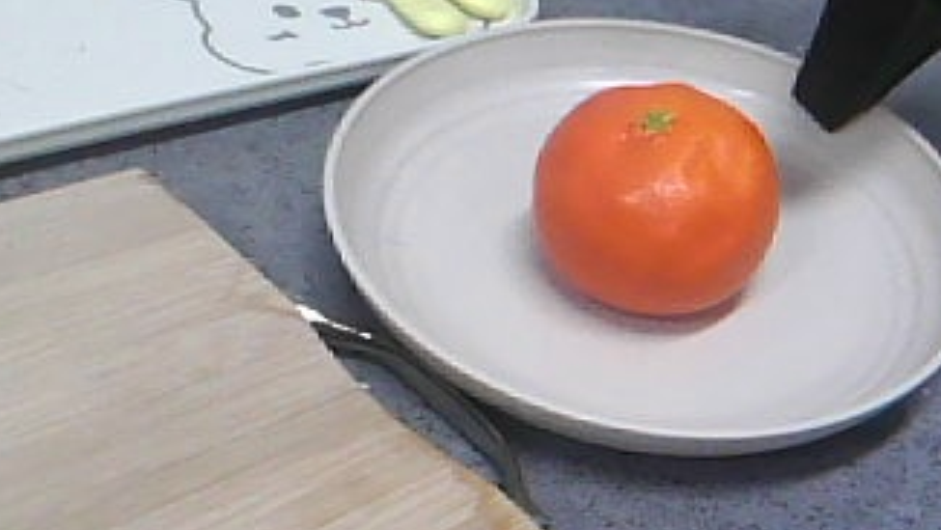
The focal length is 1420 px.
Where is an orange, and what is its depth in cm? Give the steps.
Location: (658, 186)
Edge pixels: (534, 199), (777, 199)
Size in pixels = 777 - 534 = 243 px
True size ≈ 7.1 cm
Distance = focal length · true size / size in pixels = 1420 · 7.1 / 243 = 41.5 cm
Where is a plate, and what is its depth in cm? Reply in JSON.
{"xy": [864, 299], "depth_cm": 45.7}
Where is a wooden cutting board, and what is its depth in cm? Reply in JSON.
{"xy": [33, 430], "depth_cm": 32.9}
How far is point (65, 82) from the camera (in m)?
0.47
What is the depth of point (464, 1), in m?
0.55
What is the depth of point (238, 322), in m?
0.37
